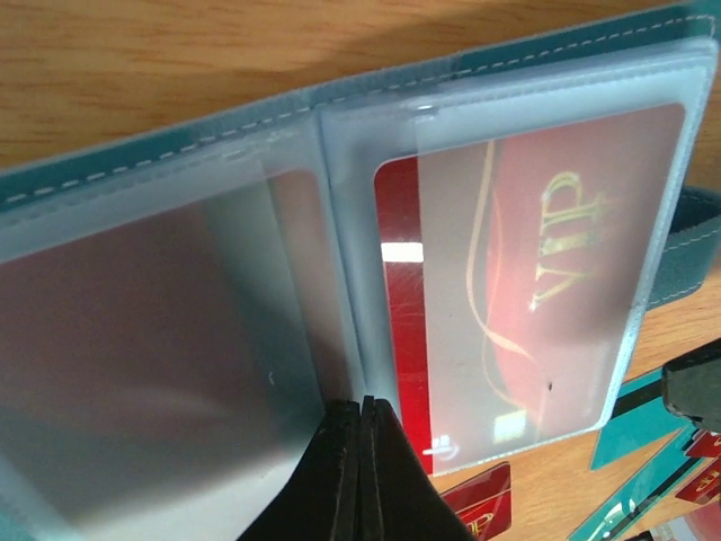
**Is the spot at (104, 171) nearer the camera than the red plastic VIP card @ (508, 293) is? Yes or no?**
Yes.

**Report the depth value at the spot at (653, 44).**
About 8.1cm.

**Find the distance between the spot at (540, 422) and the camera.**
About 11.0cm.

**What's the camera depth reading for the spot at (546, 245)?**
About 7.9cm.

